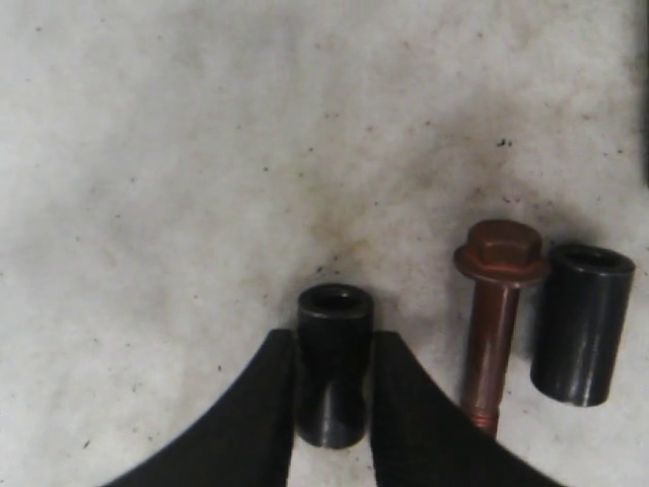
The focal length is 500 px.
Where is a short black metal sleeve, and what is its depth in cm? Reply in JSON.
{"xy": [333, 391], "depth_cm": 11.0}
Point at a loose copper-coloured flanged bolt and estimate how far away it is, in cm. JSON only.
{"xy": [494, 324], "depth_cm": 11.8}
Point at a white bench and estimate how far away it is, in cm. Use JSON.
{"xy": [152, 152], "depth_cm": 11.1}
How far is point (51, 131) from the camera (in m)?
0.108
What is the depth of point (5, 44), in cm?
10.2
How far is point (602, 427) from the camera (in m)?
0.143
